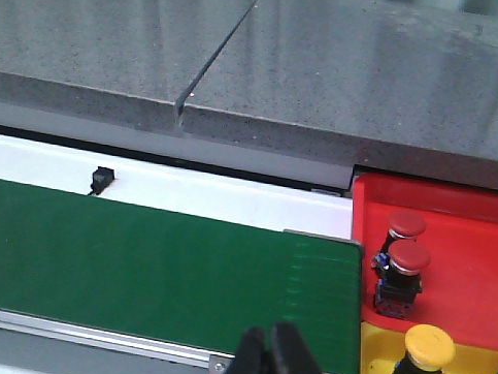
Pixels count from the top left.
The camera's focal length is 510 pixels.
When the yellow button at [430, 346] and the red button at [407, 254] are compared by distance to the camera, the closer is the yellow button.
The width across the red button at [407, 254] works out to 4 cm.
